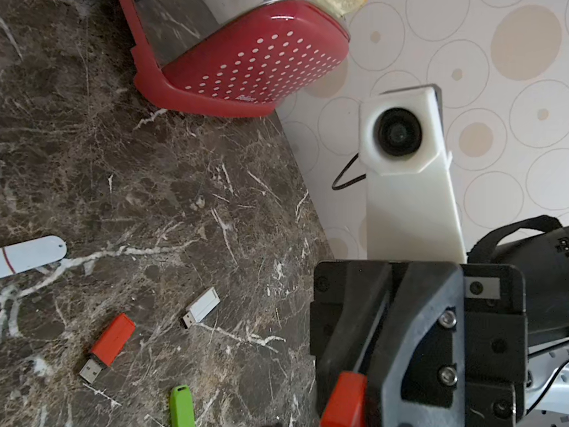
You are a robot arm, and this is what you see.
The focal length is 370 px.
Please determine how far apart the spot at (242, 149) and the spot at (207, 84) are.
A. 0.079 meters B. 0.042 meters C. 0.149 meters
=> C
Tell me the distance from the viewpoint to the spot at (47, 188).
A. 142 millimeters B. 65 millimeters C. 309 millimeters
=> C
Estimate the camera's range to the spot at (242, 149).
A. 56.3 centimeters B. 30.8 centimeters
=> A
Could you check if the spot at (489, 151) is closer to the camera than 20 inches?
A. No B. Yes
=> A
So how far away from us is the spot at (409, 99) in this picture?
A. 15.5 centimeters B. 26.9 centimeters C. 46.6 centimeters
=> A
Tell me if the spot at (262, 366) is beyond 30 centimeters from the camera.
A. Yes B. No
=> A
